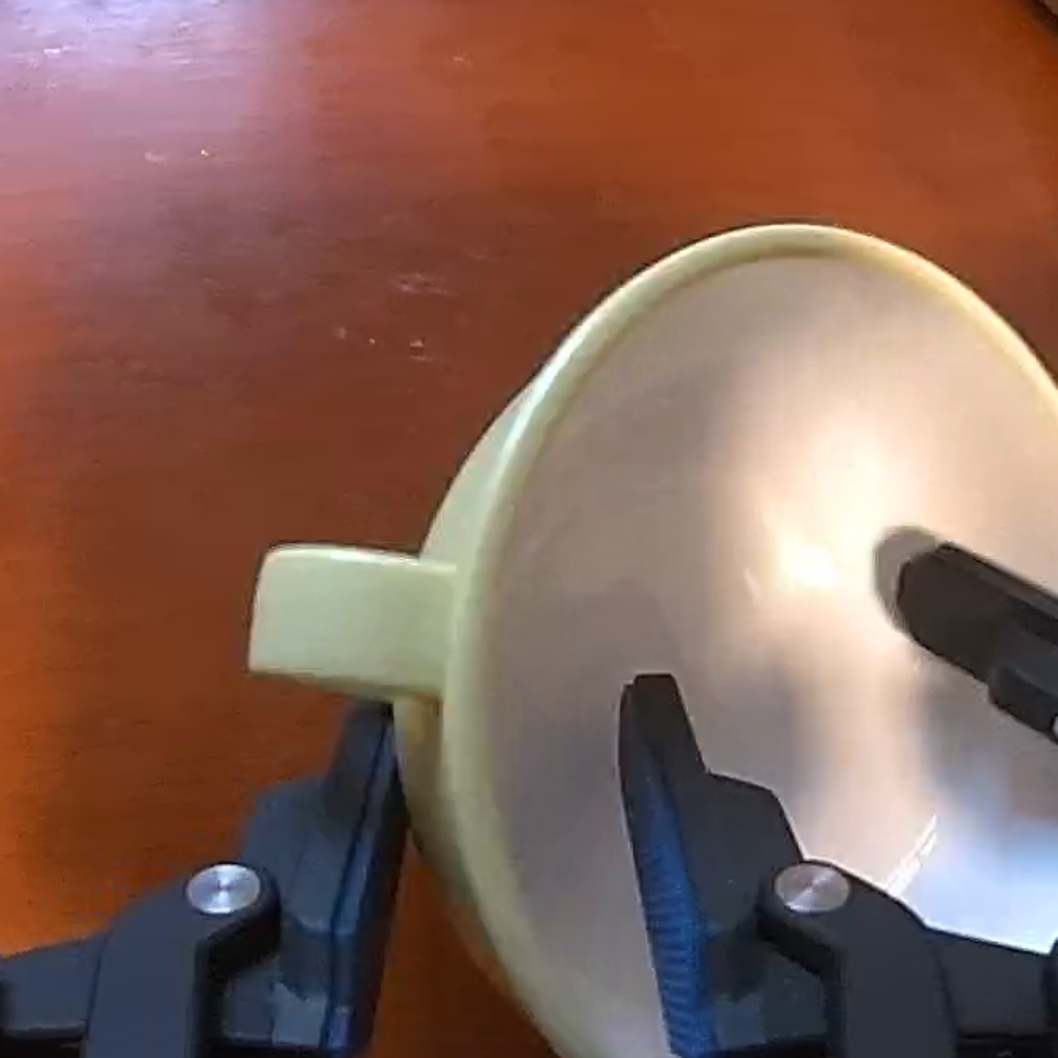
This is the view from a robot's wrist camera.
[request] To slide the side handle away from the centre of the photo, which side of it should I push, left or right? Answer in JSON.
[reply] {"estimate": "right"}
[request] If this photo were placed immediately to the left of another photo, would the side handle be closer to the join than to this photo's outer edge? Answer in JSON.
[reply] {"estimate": "no"}
